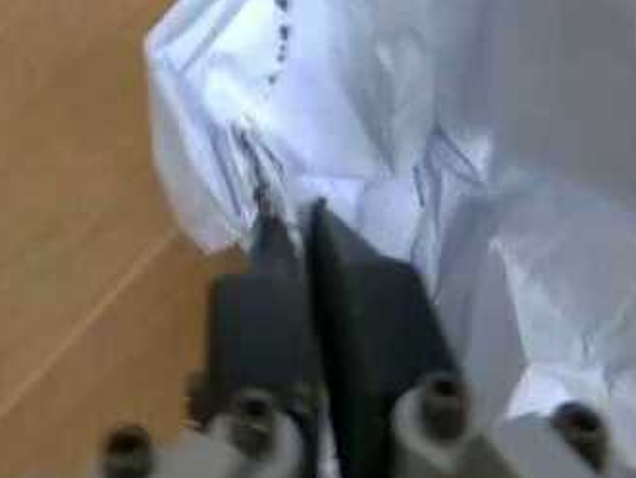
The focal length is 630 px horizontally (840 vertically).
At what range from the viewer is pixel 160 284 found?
17.4 cm

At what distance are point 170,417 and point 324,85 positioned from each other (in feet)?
0.26

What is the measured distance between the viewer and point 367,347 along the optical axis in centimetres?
10.4

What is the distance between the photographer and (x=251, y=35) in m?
0.14

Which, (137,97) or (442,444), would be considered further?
(137,97)

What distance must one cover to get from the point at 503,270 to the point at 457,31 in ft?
0.13

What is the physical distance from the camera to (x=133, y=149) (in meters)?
0.18

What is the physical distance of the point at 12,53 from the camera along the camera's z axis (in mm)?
198

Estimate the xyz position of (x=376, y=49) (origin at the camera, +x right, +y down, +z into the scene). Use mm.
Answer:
(13, -32, 145)

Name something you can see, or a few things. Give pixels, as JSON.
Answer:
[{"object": "crumpled white paper wad", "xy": [530, 70]}]

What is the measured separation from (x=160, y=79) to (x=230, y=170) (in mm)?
22

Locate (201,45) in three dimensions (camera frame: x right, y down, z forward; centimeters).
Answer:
(-2.7, -3.3, 14.0)

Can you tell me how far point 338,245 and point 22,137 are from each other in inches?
4.83

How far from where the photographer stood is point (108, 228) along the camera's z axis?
0.18m

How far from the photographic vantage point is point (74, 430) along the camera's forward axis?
6.57 inches

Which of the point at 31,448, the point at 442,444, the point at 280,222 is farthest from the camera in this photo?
the point at 31,448

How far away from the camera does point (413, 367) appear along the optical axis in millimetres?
102

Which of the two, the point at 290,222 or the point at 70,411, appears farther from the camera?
the point at 70,411
